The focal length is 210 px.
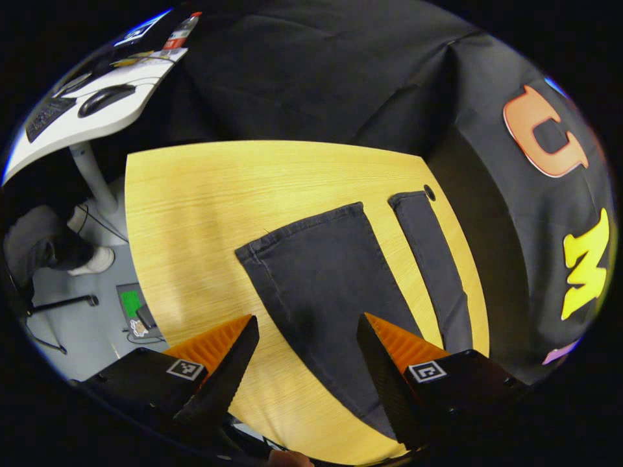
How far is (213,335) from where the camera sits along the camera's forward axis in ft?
0.337

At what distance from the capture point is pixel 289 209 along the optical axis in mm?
237

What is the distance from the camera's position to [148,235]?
0.147m

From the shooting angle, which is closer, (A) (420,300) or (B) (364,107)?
(A) (420,300)

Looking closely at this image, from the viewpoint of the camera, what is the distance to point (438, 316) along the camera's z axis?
1.001 ft

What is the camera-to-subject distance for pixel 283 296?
0.191 meters

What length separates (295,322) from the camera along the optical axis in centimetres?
18.6

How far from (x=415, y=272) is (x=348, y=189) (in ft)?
0.633

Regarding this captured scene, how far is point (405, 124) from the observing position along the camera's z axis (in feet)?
1.753

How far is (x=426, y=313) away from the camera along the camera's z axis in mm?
292

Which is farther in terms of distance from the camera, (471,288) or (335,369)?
(471,288)

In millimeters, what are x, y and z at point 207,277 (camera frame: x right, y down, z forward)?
(-92, 44, 164)

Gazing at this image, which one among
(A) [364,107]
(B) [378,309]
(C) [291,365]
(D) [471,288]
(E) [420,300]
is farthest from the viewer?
(A) [364,107]

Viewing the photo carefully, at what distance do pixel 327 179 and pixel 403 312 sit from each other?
0.252 m

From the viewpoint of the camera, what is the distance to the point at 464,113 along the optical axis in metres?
0.366

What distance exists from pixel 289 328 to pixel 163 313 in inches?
4.69

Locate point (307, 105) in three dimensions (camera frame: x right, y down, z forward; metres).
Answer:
(-0.012, -0.413, 0.484)

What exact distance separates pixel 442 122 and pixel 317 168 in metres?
0.488

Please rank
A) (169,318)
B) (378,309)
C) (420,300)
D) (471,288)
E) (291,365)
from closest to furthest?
1. (169,318)
2. (291,365)
3. (378,309)
4. (420,300)
5. (471,288)

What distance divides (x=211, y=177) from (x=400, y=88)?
63.9cm

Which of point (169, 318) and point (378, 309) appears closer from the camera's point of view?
point (169, 318)

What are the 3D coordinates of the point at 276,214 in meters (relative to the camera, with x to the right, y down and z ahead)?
(-0.039, -0.024, 0.225)

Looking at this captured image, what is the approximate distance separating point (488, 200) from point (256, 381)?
0.673m
